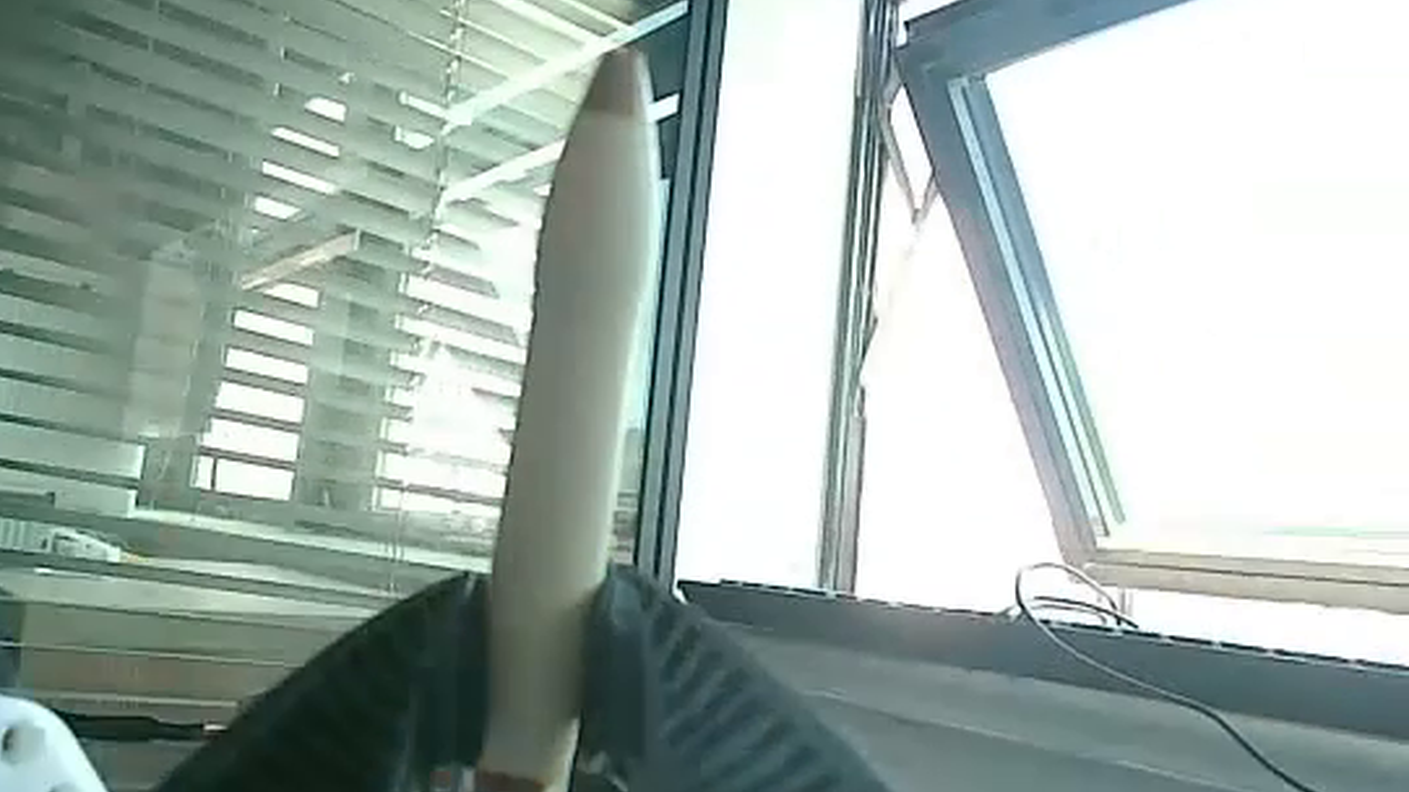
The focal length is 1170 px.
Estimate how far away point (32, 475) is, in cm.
62.8
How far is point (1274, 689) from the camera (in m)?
0.436
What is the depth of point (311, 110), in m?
0.728
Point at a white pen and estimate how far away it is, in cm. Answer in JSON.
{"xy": [595, 259], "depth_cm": 11.4}
